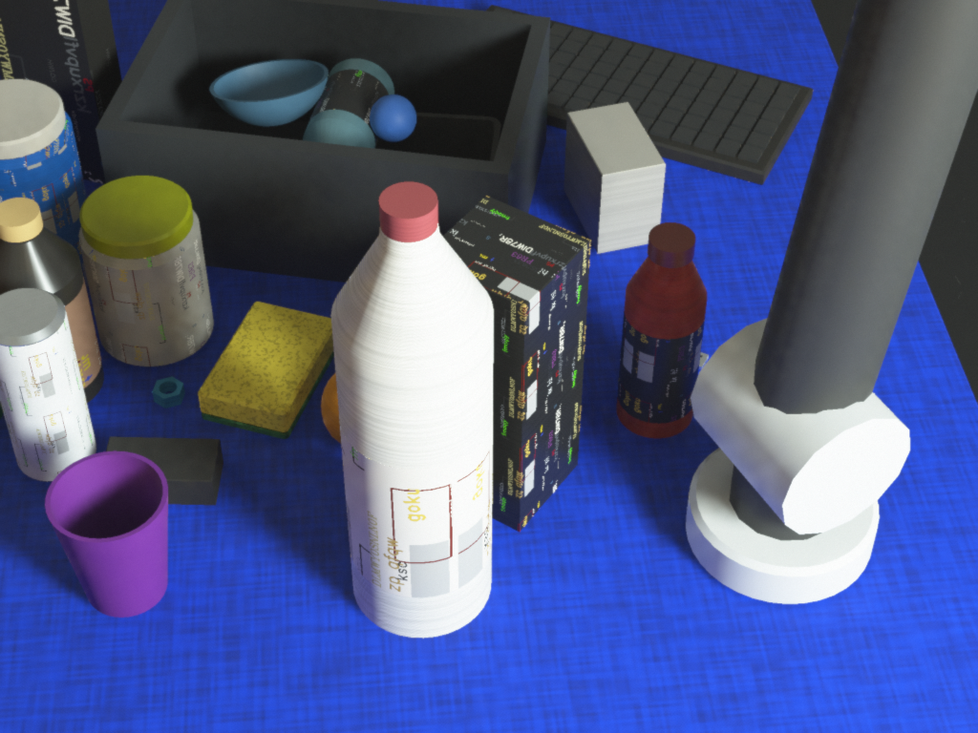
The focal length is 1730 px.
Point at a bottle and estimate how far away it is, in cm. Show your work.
Position in the image: (415, 423)
Endpoints: (339, 409), (492, 409)
Size in the image = 492 − 339 = 153 px
Actual size ≈ 8.5 cm
Distance from the camera = focal length × actual size ÷ size in the image = 1730 × 8.5 ÷ 153 = 96.1 cm
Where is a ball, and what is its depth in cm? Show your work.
Position in the image: (393, 117)
Endpoints: (393, 94), (393, 141)
Size in the image = 141 − 94 = 47 px
Actual size ≈ 3.4 cm
Distance from the camera = focal length × actual size ÷ size in the image = 1730 × 3.4 ÷ 47 = 125.1 cm
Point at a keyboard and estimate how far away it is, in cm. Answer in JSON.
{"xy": [675, 99], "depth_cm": 144.6}
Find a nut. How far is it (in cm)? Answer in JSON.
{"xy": [170, 397], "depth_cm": 120.5}
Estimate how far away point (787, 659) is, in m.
1.061
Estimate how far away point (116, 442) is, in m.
1.154
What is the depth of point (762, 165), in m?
1.388
